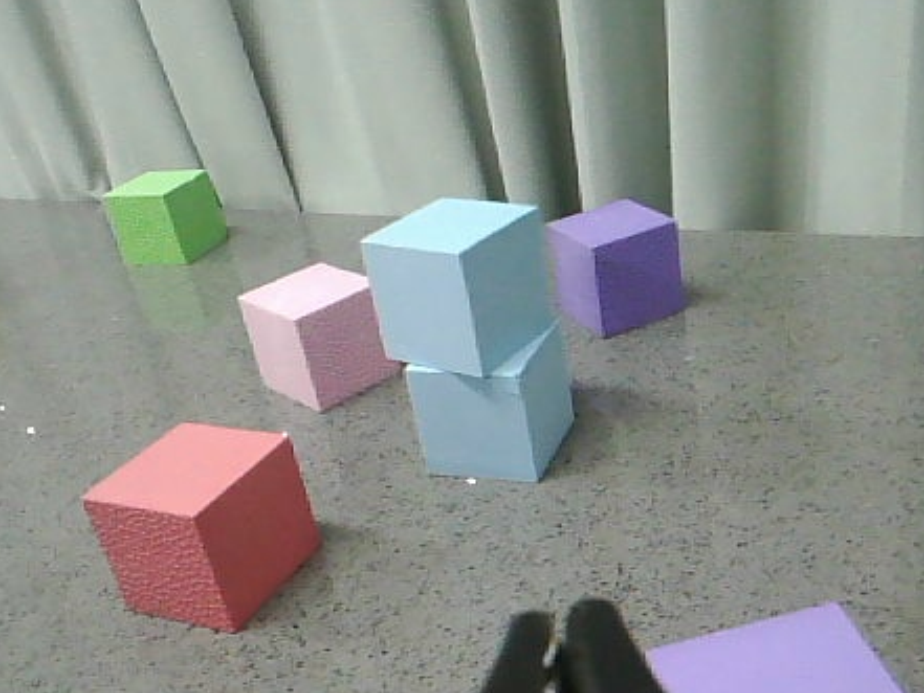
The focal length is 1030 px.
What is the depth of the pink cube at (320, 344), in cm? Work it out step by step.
True size ≈ 8.3 cm
Edge pixels: (293, 272), (341, 400)
Apparent size = √((341 - 293)² + (400 - 272)²) = 137 px
Depth = focal length · true size / apparent size = 1030 · 8.3 / 137 = 62.4 cm
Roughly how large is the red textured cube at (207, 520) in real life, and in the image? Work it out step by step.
True size ≈ 9.1 cm
Edge pixels: (169, 432), (248, 616)
Apparent size = √((248 - 169)² + (616 - 432)²) = 200 px
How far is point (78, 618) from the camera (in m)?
0.454
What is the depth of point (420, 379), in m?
0.490
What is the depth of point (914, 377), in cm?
54.2
